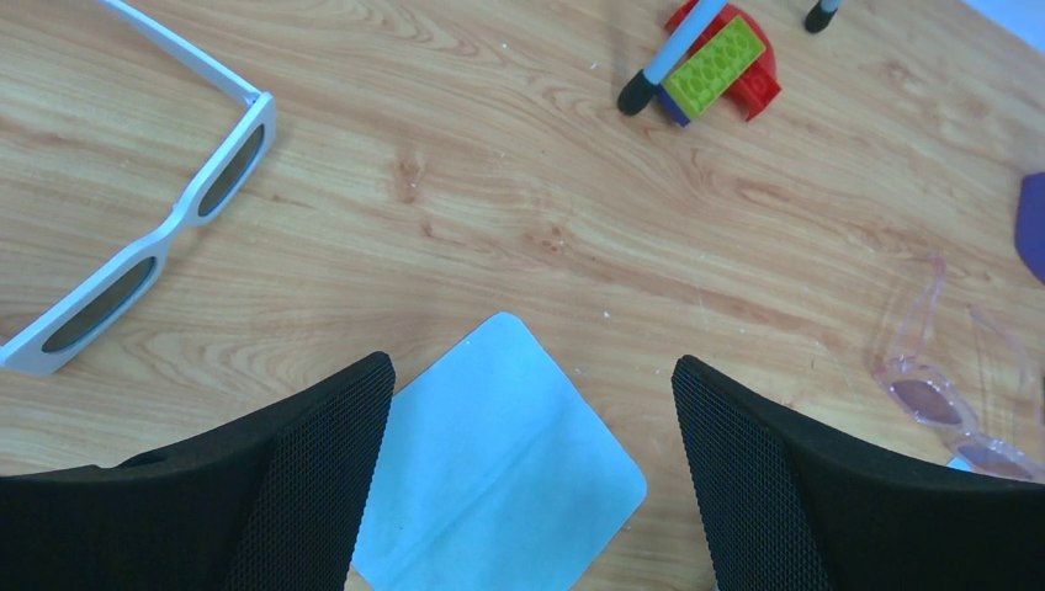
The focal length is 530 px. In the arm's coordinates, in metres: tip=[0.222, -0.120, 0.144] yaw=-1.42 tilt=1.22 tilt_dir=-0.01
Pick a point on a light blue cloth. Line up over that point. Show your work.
Light blue cloth: pixel (509, 485)
Going straight down, the gripper lands at: (427, 411)
Gap right in the picture: about 0.045 m
Gap up in the picture: about -0.035 m
Picture right, in the arm's axes = (cos(yaw), sin(yaw)) = (cos(-1.42), sin(-1.42)) = (0.150, -0.989)
Picture up, in the arm's axes = (-sin(yaw), cos(yaw)) = (0.989, 0.150)
Move = gap right * picture right + gap up * picture up = 0.045 * (0.150, -0.989) + (-0.035) * (0.989, 0.150) = (-0.028, -0.050) m
Goal = tip + move = (0.222, -0.120) + (-0.028, -0.050) = (0.194, -0.170) m
Length of the move = sqrt((-0.028)^2 + (-0.050)^2) = 0.057 m
Lined up before moving (within 0.02 m)? 0.057 >= 0.02, so no
